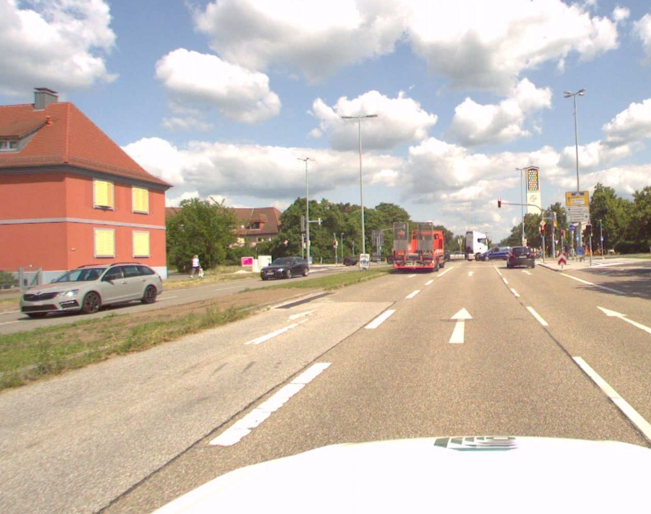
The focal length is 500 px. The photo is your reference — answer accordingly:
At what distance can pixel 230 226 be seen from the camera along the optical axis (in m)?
48.8

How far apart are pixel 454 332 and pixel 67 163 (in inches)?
1065

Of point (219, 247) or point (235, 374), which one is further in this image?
point (219, 247)

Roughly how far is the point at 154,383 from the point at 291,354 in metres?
1.93

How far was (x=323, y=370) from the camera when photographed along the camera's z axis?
6742 millimetres

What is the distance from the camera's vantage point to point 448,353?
7142 mm

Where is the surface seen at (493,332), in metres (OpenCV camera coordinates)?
(3.04, 1.37, 8.61)

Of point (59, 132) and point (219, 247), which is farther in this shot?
point (219, 247)

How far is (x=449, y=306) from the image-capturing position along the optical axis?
13.0 m

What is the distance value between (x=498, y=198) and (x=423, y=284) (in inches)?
980

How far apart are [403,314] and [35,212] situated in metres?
25.2

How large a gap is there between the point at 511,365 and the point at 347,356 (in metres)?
2.38

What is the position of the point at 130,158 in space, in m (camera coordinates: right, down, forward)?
(-11.74, -6.29, 37.15)

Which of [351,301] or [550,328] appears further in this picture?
[351,301]

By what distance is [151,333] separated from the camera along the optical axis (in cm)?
961

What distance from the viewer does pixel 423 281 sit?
23601 mm

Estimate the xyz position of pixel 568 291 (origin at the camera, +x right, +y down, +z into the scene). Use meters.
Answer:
(8.36, 1.21, 15.79)

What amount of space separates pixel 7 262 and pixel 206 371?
2815 centimetres

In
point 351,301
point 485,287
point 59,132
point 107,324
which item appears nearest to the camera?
point 107,324

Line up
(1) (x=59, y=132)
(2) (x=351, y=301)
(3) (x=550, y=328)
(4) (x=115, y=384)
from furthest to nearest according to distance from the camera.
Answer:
1. (1) (x=59, y=132)
2. (2) (x=351, y=301)
3. (3) (x=550, y=328)
4. (4) (x=115, y=384)

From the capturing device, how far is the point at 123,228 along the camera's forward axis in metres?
34.4

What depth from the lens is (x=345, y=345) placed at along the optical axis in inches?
331

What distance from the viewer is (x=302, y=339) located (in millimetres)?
9143
